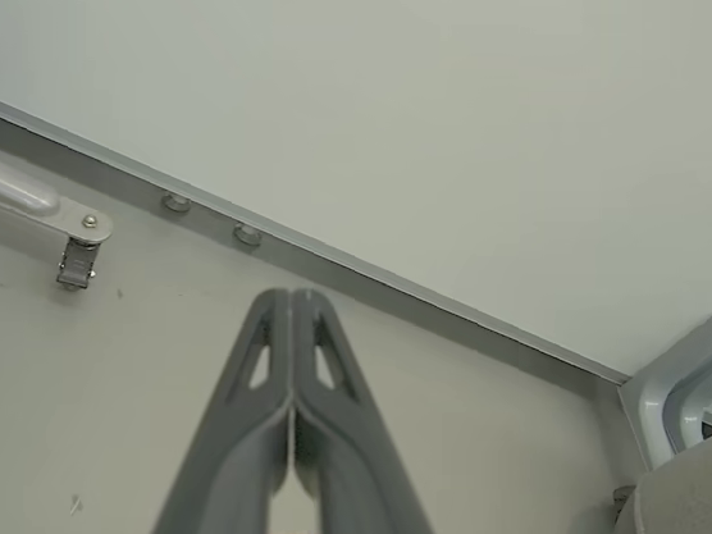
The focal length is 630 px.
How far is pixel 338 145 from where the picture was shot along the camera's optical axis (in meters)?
0.721

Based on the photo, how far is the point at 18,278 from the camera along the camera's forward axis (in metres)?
0.647

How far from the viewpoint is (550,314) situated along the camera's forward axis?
0.861 m

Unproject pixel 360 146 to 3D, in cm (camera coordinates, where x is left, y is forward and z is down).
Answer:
(-0.3, 72.1, -13.4)

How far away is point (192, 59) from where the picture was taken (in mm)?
665

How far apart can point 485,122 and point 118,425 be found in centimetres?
49.7

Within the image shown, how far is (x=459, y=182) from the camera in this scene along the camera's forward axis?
29.35 inches

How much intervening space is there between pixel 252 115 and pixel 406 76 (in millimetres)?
170

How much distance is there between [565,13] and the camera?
632mm

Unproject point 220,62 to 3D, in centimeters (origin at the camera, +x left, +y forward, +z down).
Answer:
(14.4, 66.6, -21.7)

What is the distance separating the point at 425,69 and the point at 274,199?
0.749 ft

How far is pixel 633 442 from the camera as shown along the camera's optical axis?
960 mm

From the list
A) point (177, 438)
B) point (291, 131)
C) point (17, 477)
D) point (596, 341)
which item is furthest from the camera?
point (596, 341)

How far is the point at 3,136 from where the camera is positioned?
30.33 inches

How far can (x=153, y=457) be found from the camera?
0.575 metres

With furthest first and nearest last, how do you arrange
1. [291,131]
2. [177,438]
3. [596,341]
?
[596,341] > [291,131] > [177,438]

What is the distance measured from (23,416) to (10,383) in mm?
40

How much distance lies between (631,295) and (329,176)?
0.415 m

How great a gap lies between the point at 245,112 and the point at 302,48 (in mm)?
96

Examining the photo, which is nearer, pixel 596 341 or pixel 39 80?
pixel 39 80

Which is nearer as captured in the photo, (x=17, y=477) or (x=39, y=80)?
(x=17, y=477)

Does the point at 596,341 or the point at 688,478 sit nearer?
the point at 688,478

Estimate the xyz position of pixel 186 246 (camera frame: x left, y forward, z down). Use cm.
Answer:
(22.5, 81.2, -2.7)
